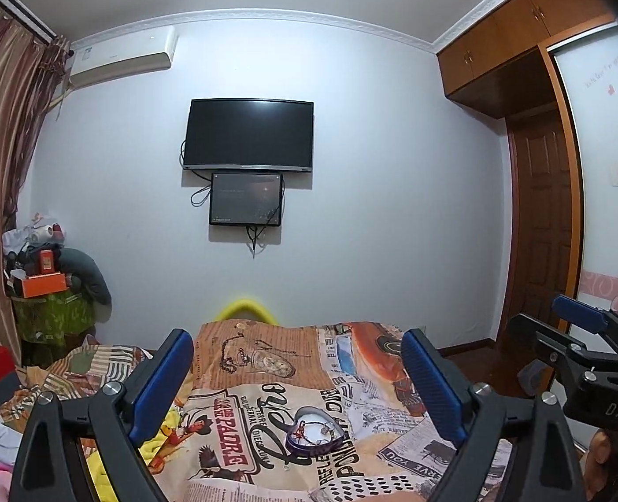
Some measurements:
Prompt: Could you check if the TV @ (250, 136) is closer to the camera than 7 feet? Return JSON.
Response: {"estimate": true}

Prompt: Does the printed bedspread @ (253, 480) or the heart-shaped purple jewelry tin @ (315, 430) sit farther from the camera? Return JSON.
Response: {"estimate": "heart-shaped purple jewelry tin"}

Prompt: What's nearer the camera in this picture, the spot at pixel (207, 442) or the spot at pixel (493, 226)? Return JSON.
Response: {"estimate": "spot at pixel (207, 442)"}

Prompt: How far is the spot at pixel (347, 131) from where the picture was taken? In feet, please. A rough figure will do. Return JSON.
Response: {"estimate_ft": 5}

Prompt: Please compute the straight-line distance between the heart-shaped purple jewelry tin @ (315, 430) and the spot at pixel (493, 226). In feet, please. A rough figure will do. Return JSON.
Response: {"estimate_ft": 7}

